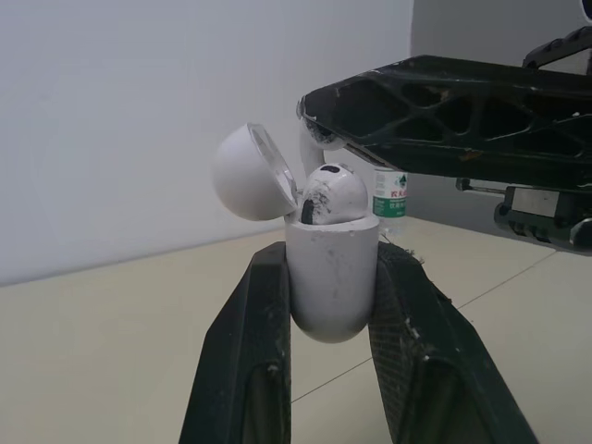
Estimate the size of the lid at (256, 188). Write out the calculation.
True span ≈ 2.0 cm
Edge pixels: (229, 136), (273, 219)
Span in pixels = √((273 − 229)² + (219 − 136)²) = 94 px
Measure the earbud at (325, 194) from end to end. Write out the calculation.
True span ≈ 1.4 cm
Edge pixels: (302, 194), (366, 194)
Span in pixels = 366 − 302 = 64 px
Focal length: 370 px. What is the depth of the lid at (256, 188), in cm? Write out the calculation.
Depth = focal length × true span ÷ span in pixels = 370 × 2.0 ÷ 94 = 7.9 cm
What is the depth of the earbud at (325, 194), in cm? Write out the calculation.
Depth = focal length × true span ÷ span in pixels = 370 × 1.4 ÷ 64 = 8.1 cm
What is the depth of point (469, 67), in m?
0.077
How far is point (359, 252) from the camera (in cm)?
7.5
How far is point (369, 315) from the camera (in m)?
0.082
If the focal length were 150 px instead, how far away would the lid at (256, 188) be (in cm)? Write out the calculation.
Depth = focal length × true span ÷ span in pixels = 150 × 2.0 ÷ 94 = 3.2 cm
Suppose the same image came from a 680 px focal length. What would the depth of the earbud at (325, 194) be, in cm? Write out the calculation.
Depth = focal length × true span ÷ span in pixels = 680 × 1.4 ÷ 64 = 14.9 cm
